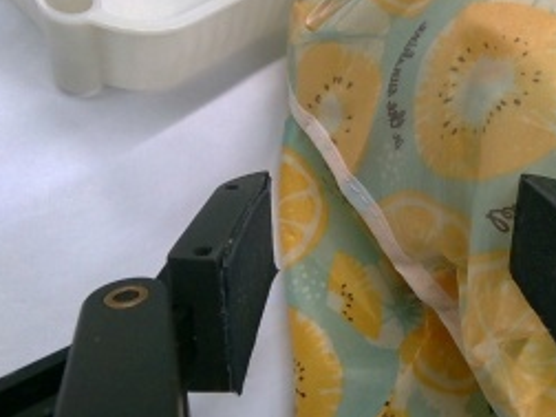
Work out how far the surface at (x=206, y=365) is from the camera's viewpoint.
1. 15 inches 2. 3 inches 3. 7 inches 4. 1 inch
2
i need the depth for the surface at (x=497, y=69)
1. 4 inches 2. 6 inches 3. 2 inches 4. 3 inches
1
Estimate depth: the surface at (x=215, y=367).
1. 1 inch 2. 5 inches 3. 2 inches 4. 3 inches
4
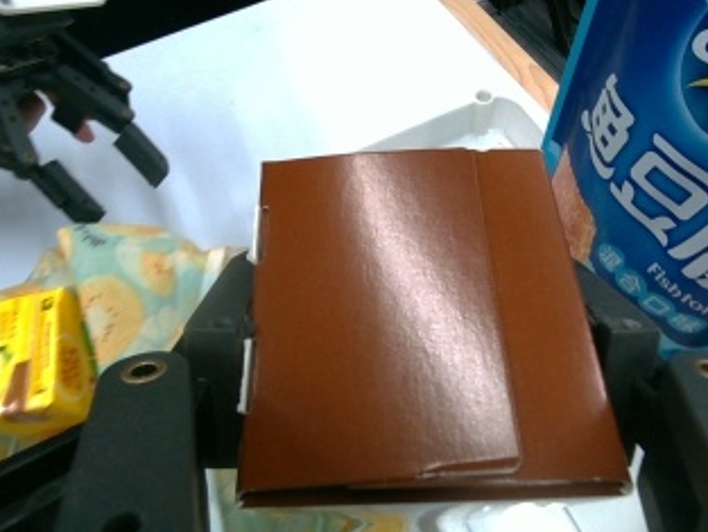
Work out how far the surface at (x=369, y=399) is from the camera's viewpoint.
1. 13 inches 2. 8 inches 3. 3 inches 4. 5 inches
3
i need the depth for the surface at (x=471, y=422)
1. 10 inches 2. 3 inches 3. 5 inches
2
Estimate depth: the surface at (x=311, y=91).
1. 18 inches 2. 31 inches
1
